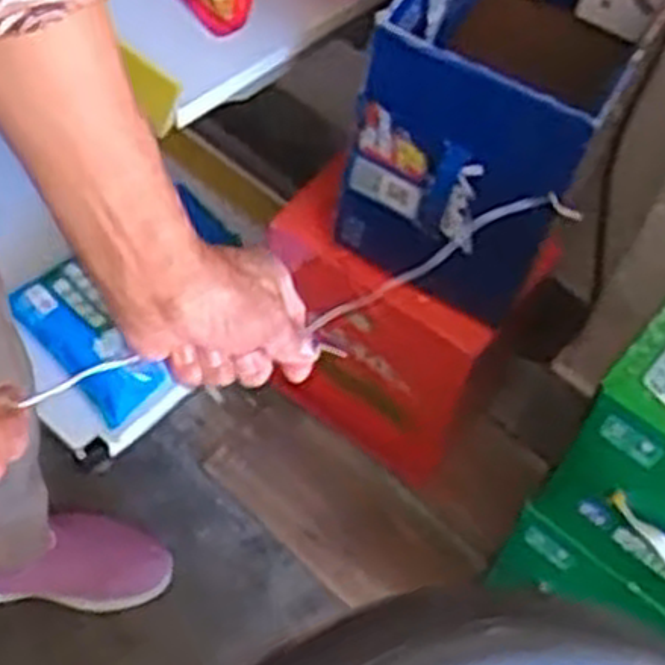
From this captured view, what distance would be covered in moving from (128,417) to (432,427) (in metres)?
0.315

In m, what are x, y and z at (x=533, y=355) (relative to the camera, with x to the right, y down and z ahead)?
(0.228, 0.026, 1.322)

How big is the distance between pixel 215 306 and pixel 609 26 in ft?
1.963

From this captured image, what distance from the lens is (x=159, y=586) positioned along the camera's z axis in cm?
115.7

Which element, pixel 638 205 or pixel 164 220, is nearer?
pixel 164 220

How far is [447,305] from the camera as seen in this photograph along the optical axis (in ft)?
3.482

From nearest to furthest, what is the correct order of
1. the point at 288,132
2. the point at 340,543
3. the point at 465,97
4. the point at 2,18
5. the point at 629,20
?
the point at 2,18 → the point at 465,97 → the point at 629,20 → the point at 340,543 → the point at 288,132

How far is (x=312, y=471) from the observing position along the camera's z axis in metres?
1.291

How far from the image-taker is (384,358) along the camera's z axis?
43.89 inches

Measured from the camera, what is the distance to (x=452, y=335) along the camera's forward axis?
3.373 ft

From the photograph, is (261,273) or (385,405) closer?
(261,273)

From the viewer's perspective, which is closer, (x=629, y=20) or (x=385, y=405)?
(x=629, y=20)

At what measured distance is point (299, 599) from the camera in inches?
46.31

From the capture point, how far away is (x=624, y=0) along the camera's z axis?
981 millimetres

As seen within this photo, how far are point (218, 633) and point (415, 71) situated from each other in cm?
60.2

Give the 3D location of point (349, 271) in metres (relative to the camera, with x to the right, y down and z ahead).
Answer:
(0.015, -0.056, 1.064)

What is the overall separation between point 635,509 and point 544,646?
60.1 cm

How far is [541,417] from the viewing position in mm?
1292

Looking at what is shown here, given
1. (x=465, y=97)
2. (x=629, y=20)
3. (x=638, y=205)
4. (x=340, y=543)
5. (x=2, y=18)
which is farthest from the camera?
(x=340, y=543)

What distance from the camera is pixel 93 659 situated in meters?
1.111

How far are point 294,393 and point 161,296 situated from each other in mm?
815

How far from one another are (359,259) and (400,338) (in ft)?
0.274

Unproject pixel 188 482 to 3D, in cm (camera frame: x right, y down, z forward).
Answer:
(-15.8, 16.5, 125.3)
